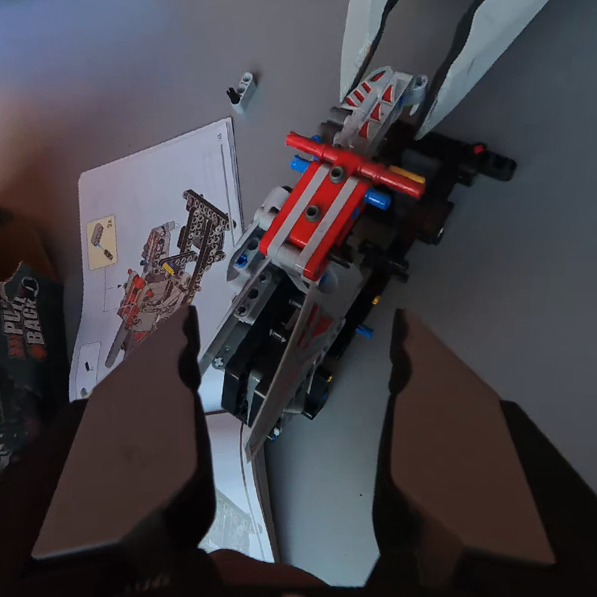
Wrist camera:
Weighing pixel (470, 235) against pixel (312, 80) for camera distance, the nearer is pixel (470, 235).
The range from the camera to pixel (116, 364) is 24.6 cm.
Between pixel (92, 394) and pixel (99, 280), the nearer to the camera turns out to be pixel (92, 394).
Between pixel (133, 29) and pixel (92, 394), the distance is 33.7 cm.
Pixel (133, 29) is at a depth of 32.9 cm.
